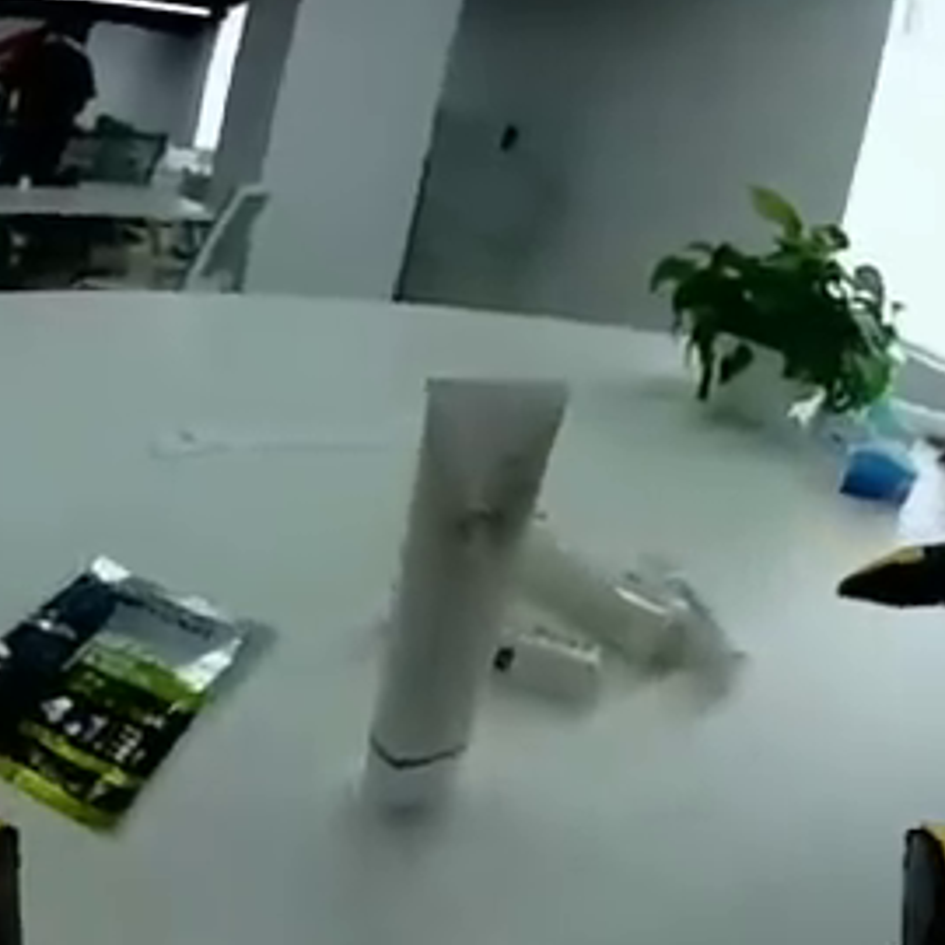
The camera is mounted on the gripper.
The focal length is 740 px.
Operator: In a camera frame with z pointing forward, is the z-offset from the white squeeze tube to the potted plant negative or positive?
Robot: Positive.
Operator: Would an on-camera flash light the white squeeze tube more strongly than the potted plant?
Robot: Yes.
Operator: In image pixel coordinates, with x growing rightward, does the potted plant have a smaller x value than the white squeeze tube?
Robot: No.
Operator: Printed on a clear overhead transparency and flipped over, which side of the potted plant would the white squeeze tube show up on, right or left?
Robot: Right.
